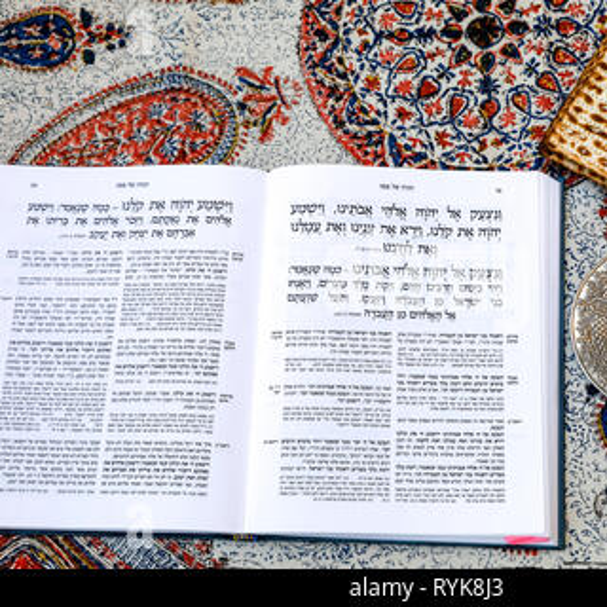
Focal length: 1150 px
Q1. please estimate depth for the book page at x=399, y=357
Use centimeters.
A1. 84.6 cm

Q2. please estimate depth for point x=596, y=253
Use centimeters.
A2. 87.9 cm

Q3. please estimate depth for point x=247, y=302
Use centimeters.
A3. 85.1 cm

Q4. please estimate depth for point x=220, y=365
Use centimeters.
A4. 84.0 cm

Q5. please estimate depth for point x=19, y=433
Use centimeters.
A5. 83.9 cm

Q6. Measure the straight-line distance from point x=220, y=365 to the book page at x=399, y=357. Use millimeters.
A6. 131 mm

